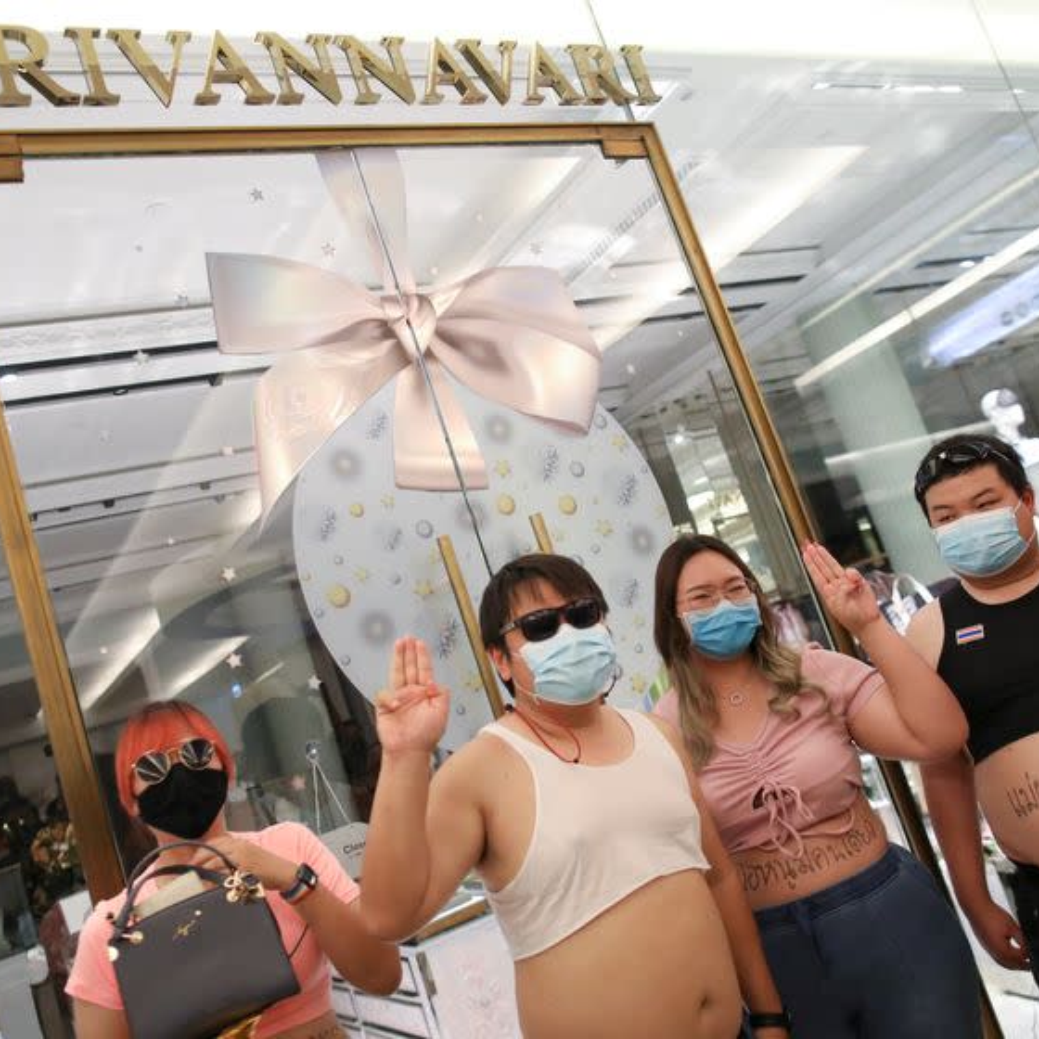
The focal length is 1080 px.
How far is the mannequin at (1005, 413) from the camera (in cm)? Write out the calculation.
Edges: (991, 389), (1019, 441)
Real size ≈ 24.1 cm
Size in pixels = √((1019 − 991)² + (441 − 389)²) = 59 px
Depth = focal length × real size / size in pixels = 1080 × 24.1 / 59 = 441.2 cm
